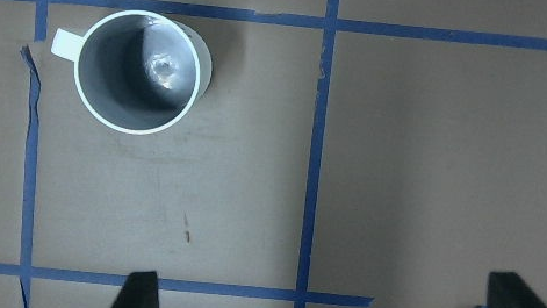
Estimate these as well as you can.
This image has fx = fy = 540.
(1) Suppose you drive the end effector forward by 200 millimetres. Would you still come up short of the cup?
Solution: Yes
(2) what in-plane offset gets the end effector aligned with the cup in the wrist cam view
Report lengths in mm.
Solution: Left 129 millimetres and up 46 millimetres
